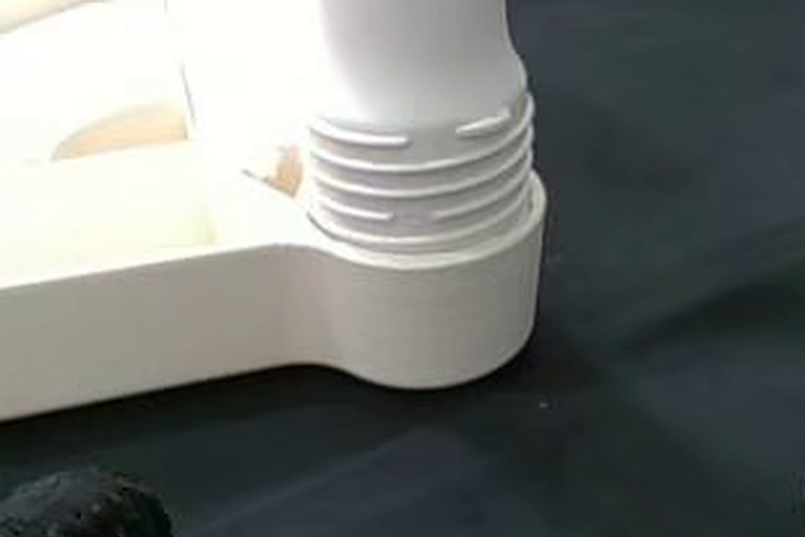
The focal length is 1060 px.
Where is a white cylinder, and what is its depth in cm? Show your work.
Position in the image: (423, 102)
Endpoints: (320, 19), (503, 15)
Apparent span = sqrt((503 - 320)^2 + (19 - 15)^2) = 183 px
True span: about 3.7 cm
Distance from the camera = focal length * true span / apparent span = 1060 * 3.7 / 183 = 21.4 cm
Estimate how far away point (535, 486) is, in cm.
23.9
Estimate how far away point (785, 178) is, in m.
0.33
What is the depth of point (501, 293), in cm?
24.8
